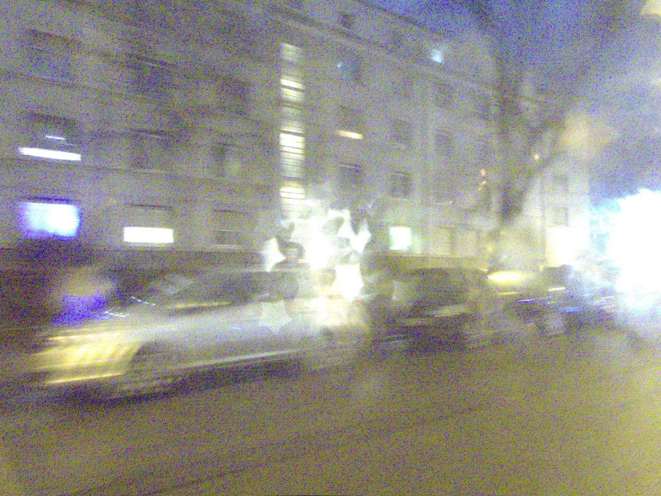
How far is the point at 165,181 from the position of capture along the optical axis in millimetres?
17084

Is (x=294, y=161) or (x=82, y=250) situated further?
(x=294, y=161)

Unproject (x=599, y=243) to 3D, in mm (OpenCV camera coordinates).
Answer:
(18958, -315, 29650)

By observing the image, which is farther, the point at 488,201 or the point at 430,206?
the point at 488,201

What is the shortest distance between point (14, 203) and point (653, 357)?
18.3m

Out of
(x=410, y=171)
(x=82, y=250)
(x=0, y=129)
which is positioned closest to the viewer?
(x=82, y=250)

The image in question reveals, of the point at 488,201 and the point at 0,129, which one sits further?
the point at 488,201

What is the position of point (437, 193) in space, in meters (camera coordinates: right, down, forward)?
(7.46, -3.64, 28.86)

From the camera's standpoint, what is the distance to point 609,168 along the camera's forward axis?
48.1 m

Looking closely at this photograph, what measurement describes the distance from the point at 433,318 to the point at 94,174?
14.4 meters

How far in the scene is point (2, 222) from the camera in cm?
1397

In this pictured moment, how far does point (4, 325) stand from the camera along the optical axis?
8.22 m

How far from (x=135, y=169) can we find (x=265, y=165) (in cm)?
588

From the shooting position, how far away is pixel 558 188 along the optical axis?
39.1 metres

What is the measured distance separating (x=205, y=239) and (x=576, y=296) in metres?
14.0

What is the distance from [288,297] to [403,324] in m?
3.26

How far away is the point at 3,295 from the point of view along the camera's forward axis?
8372 mm

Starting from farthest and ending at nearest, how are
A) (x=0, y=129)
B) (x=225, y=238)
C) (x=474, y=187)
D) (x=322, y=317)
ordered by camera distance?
(x=474, y=187)
(x=225, y=238)
(x=0, y=129)
(x=322, y=317)

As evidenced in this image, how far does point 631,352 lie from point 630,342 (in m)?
0.85

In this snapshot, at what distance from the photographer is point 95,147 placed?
15.7 meters

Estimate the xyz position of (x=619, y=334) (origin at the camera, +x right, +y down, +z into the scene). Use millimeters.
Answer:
(5618, 1619, 8173)

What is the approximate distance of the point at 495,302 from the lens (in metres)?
7.87

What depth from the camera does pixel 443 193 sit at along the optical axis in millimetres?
28221
